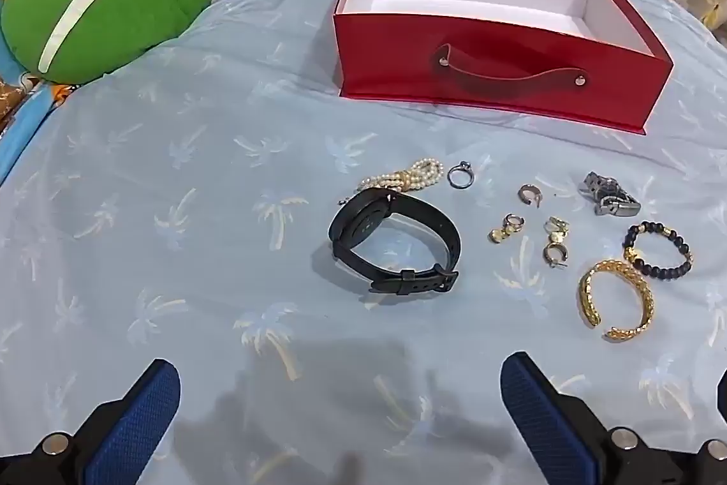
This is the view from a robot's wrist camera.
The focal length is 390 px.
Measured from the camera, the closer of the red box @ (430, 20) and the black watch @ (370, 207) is the black watch.
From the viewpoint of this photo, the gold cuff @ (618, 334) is 20.2 cm away.
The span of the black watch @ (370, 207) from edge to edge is 8.4 cm.
